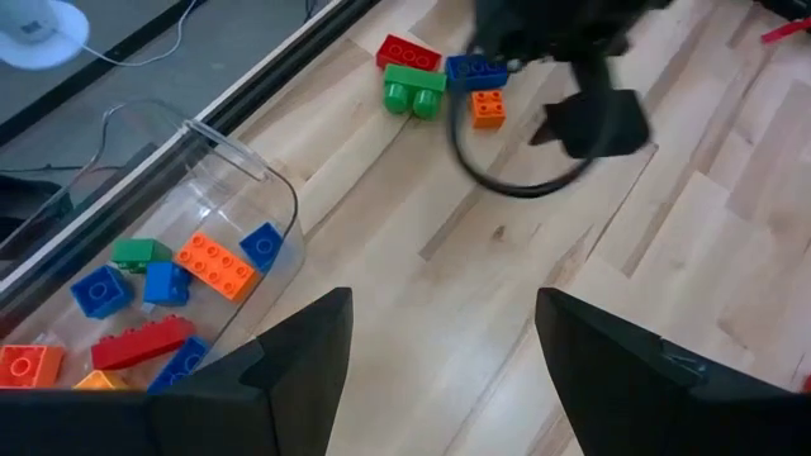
To push the chunky green plastic brick at (x=136, y=252) off the nearer of the photo's left and right edges, which side of it do I poke, right or left?
[A] left [B] right
B
If the chunky green plastic brick at (x=136, y=252) were stacked directly on top of the small orange brick at (x=485, y=100), which way would the chunky green plastic brick at (x=136, y=252) have to shift sideways in the image: right or left?
[A] left [B] right
B
Cropping in from just one edge, from which edge, top or bottom, would the small blue block at (x=103, y=291) survive longer than the small orange brick at (x=485, y=100)?
[A] top [B] bottom
A
For a narrow frame that holds only half the photo, left or right, which half should go in so the small blue block at (x=103, y=291) is excluded?
[A] left [B] right
B
If the small blue block at (x=103, y=291) is going to bump into the small orange brick at (x=485, y=100) by moving sideways, it has to move which way in the picture, right or left?
[A] right [B] left
A
